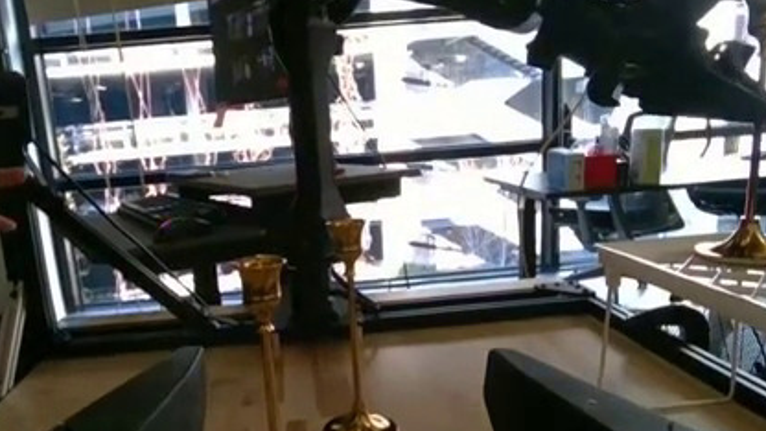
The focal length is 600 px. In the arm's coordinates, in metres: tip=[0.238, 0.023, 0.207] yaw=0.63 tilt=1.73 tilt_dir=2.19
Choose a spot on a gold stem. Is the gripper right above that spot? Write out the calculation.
Gold stem: pixel (266, 325)
Spot straight below the gripper: below the picture
Error right in the picture ≈ -0.038 m
Error up in the picture ≈ 0.249 m
Picture right, in the arm's axes = (cos(yaw), sin(yaw)) = (cos(0.63), sin(0.63)) = (0.808, 0.589)
Picture up, in the arm's axes = (-sin(yaw), cos(yaw)) = (-0.589, 0.808)
Move = error right · picture right + error up · picture up = -0.038 · (0.808, 0.589) + 0.249 · (-0.589, 0.808) = (-0.177, 0.179) m
New position = tip + move = (0.238, 0.023) + (-0.177, 0.179) = (0.061, 0.202) m
Length of the move = √((-0.177)² + 0.179²) = 0.252 m
Lined up (within 0.02 m)? 0.252 ≥ 0.02, so no
